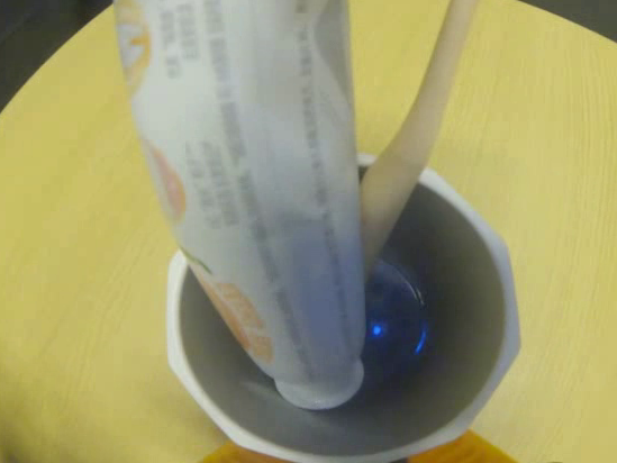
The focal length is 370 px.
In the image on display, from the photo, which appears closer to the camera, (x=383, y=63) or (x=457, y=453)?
(x=457, y=453)

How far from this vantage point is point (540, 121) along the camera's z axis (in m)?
0.22

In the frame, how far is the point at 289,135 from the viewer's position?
0.05 meters

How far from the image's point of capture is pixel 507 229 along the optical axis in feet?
0.65

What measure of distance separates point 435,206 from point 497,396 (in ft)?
0.53

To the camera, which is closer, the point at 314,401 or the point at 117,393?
the point at 314,401

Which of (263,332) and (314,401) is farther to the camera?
(314,401)

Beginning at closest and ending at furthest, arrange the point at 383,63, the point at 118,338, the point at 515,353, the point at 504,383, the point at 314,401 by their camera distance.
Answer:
the point at 515,353 < the point at 314,401 < the point at 504,383 < the point at 118,338 < the point at 383,63

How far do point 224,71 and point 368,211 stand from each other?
0.156 feet

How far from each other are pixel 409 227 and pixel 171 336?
71mm

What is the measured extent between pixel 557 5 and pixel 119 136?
2.425 feet

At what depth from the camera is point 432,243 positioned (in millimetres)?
96

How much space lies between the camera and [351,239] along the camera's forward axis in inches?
2.56

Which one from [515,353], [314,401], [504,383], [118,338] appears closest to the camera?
[515,353]

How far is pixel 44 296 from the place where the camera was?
21.4 centimetres

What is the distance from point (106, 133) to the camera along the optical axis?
248 millimetres

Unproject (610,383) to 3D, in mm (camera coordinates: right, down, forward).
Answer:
(197, 118, 157)

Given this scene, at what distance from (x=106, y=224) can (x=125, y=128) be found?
0.09 meters

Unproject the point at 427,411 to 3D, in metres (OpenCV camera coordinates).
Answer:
(0.029, 0.052, 0.077)

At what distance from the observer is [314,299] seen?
65 millimetres

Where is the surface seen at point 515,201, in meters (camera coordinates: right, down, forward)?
(0.131, -0.022, 0.203)

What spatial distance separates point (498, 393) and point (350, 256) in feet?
0.58

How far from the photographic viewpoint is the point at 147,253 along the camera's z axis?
21.5 cm
